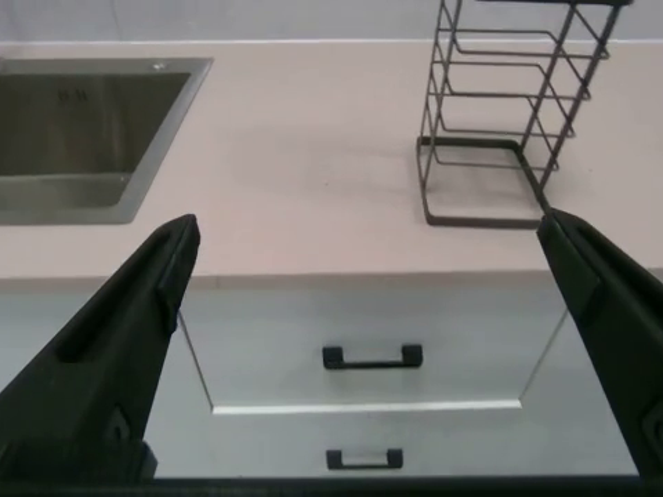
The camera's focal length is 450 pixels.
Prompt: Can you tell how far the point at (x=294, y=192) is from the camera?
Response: About 44.7 cm

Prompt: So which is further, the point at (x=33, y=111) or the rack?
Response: The point at (x=33, y=111)

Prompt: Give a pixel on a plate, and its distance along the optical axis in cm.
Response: I can't answer that: there isn't a plate in the photo.

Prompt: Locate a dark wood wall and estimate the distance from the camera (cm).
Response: I don't see any dark wood wall in this image.

